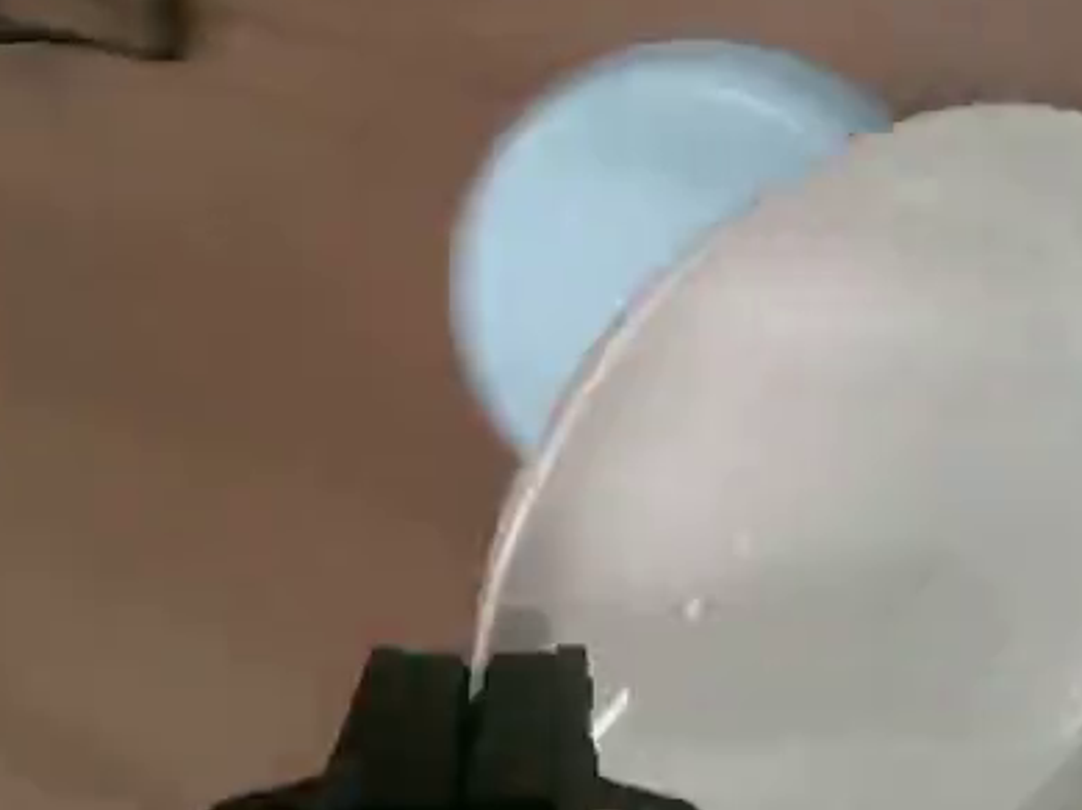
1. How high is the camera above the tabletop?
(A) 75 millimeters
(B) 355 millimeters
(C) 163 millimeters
(B) 355 millimeters
